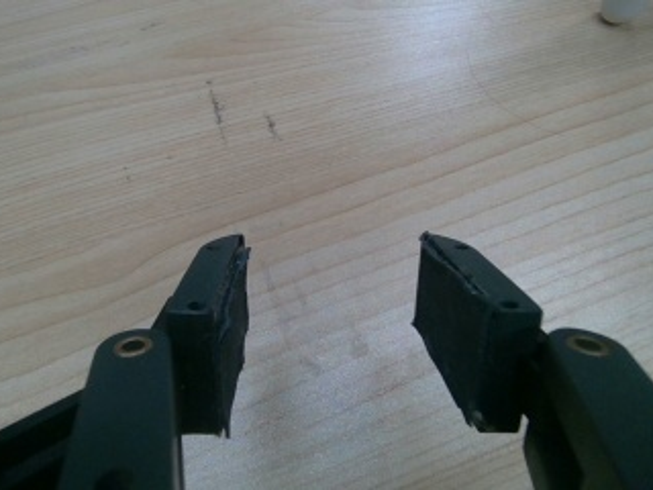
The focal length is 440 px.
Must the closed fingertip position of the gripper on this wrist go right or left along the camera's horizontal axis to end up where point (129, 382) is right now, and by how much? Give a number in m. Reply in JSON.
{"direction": "left", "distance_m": 0.027}

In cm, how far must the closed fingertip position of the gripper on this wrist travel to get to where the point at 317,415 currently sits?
4.6

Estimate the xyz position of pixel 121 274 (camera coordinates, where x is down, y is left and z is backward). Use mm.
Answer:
(11, 74, -154)

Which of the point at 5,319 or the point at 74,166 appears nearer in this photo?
the point at 5,319

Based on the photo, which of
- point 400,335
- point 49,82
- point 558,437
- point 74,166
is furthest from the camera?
point 49,82

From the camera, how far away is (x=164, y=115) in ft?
0.633

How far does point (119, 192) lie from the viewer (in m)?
0.172

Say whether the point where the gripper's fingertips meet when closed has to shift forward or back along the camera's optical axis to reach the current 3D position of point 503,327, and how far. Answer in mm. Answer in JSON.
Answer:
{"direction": "back", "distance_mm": 39}

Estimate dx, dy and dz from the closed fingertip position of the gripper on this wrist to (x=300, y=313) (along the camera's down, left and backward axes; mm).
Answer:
(15, 8, -33)

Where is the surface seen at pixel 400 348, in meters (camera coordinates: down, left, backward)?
(0.032, -0.023, -0.141)

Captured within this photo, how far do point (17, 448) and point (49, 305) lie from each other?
106mm

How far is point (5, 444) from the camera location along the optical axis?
0.057 metres

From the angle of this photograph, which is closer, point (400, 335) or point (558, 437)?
point (558, 437)

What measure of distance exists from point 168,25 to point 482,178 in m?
0.176

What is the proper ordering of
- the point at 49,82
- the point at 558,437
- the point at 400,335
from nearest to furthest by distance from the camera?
the point at 558,437, the point at 400,335, the point at 49,82

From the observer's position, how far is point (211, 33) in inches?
8.68

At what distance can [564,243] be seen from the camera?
16.0cm

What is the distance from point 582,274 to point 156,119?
178 millimetres

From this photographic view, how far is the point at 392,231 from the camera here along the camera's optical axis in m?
0.163

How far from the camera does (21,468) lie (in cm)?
5.7

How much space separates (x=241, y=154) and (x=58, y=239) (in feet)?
0.260

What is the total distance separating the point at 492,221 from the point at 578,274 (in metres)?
0.032

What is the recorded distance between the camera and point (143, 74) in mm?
207

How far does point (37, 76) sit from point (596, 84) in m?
0.259

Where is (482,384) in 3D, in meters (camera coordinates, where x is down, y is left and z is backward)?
(0.024, -0.026, -0.078)

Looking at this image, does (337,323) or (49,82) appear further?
(49,82)

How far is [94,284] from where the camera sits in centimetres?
15.2
